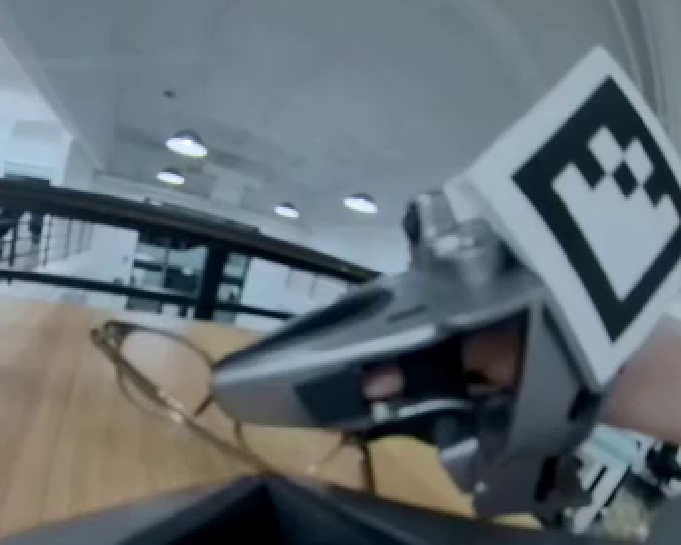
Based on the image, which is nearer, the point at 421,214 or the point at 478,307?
the point at 478,307

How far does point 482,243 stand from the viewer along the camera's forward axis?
91mm

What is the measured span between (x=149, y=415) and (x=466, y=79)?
382.1 centimetres

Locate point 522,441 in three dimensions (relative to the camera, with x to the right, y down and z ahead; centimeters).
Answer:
(5.3, 4.4, 7.3)

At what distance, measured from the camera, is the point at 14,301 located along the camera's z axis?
1.186ft

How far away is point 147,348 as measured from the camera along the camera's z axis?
399mm

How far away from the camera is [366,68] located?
3.137 meters

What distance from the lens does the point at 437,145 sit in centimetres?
418.8

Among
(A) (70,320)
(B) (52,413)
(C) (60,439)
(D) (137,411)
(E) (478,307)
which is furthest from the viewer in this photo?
(A) (70,320)

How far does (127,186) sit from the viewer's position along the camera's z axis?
4.929 meters

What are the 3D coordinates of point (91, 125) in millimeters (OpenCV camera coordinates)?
(-3159, -2196, 3021)

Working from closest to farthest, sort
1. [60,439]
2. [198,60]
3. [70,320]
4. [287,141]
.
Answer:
[60,439]
[70,320]
[198,60]
[287,141]

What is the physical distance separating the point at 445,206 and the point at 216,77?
13.799ft

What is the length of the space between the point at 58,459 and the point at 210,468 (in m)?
0.133

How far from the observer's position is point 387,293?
13.1cm

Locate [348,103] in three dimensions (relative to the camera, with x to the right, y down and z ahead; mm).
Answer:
(174, -2147, 3722)

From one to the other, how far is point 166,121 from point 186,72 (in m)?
1.089

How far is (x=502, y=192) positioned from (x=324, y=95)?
13.774 ft

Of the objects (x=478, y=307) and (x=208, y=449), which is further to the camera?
(x=208, y=449)

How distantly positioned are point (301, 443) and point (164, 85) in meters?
4.474

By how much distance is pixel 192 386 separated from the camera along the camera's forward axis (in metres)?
0.341

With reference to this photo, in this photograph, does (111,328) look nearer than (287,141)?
Yes

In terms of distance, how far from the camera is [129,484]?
5.90 inches
